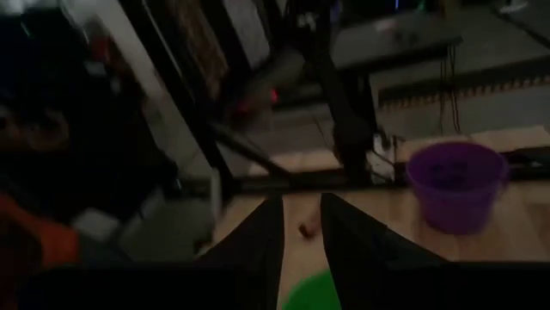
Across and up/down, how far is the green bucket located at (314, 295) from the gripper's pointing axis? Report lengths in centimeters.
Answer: right by 3.9 cm / down by 25.1 cm
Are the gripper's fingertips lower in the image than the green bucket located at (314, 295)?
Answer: no
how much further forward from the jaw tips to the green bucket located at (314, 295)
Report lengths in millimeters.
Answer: ~189 mm
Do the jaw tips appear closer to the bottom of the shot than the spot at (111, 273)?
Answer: no
